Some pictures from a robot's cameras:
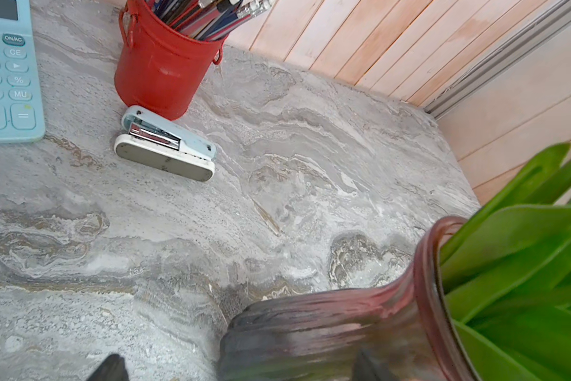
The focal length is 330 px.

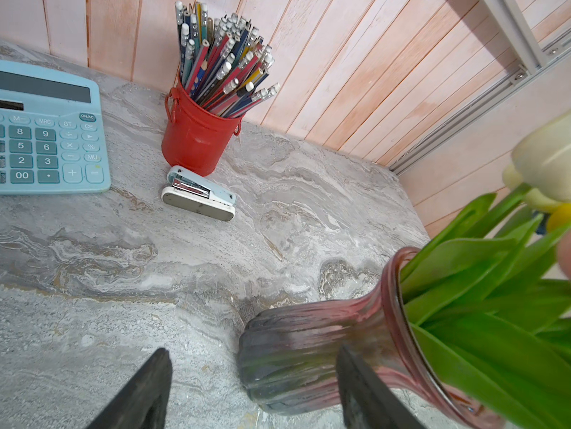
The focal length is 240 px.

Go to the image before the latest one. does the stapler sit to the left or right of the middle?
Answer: Left
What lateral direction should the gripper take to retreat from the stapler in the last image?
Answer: Right
